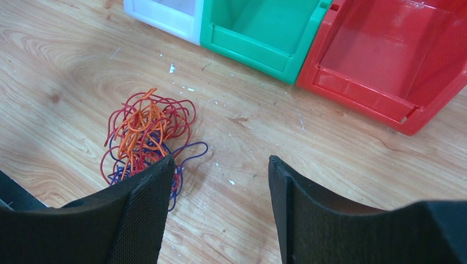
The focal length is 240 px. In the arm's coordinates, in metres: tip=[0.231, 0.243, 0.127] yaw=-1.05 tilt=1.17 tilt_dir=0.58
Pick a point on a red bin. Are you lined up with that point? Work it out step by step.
Red bin: at (385, 65)
Spot straight below the gripper: (242, 180)
Gap right in the image: about 0.166 m
Gap up in the image: about 0.124 m
Image right, in the arm's axes = (cos(yaw), sin(yaw)) = (cos(-1.05), sin(-1.05)) = (0.498, -0.867)
Image up, in the arm's axes = (-sin(yaw), cos(yaw)) = (0.867, 0.498)
Move = gap right * image right + gap up * image up = 0.166 * (0.498, -0.867) + 0.124 * (0.867, 0.498) = (0.190, -0.082) m
Target = tip + move = (0.231, 0.243) + (0.190, -0.082) = (0.421, 0.161) m
Length of the move = sqrt(0.190^2 + (-0.082)^2) = 0.207 m
Lined up (within 0.02 m)? 0.207 >= 0.02, so no
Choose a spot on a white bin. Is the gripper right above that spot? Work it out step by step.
White bin: at (174, 16)
Spot straight below the gripper: (242, 180)
Gap right in the image: about -0.072 m
Gap up in the image: about 0.188 m
Image right, in the arm's axes = (cos(yaw), sin(yaw)) = (cos(-1.05), sin(-1.05)) = (0.498, -0.867)
Image up, in the arm's axes = (-sin(yaw), cos(yaw)) = (0.867, 0.498)
Move = gap right * image right + gap up * image up = -0.072 * (0.498, -0.867) + 0.188 * (0.867, 0.498) = (0.127, 0.156) m
Target = tip + move = (0.231, 0.243) + (0.127, 0.156) = (0.358, 0.399) m
Length of the move = sqrt(0.127^2 + 0.156^2) = 0.201 m
Lined up (within 0.02 m)? 0.201 >= 0.02, so no
